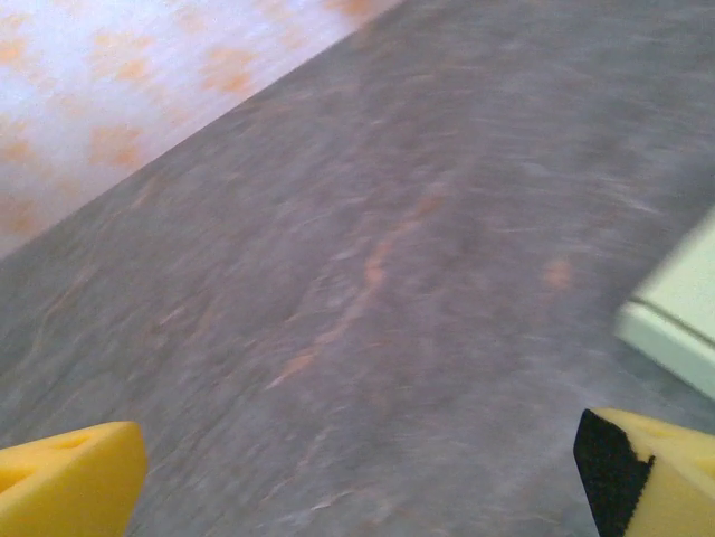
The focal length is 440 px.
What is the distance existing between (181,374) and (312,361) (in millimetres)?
105

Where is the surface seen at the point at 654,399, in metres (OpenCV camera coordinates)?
(0.140, 0.060, 0.201)

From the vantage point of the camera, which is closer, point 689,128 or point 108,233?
point 689,128

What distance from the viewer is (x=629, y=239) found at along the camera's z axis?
241mm

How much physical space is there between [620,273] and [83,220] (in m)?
0.50

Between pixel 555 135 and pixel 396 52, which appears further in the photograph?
pixel 396 52

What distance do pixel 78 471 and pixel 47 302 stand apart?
16.95 inches

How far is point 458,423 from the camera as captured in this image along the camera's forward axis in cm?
22.9

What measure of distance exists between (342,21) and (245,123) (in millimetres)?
143

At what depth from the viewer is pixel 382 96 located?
383mm

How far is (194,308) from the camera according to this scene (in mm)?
344

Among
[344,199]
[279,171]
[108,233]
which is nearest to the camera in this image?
[344,199]

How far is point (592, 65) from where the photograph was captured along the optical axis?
311 mm

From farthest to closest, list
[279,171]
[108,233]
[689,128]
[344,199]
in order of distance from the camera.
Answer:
[108,233]
[279,171]
[344,199]
[689,128]

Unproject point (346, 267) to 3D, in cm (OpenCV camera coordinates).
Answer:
(-0.4, -0.1, 30.6)

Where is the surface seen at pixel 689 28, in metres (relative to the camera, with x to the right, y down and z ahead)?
(0.228, -0.163, 0.295)

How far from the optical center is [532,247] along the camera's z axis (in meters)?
0.26

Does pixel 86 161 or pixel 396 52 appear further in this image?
pixel 86 161

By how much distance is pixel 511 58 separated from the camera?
13.61 inches

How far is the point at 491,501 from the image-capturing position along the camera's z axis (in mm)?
206

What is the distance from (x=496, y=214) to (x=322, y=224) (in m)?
0.13

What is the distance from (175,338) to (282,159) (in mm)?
177

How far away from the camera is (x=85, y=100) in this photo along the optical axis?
0.41 m
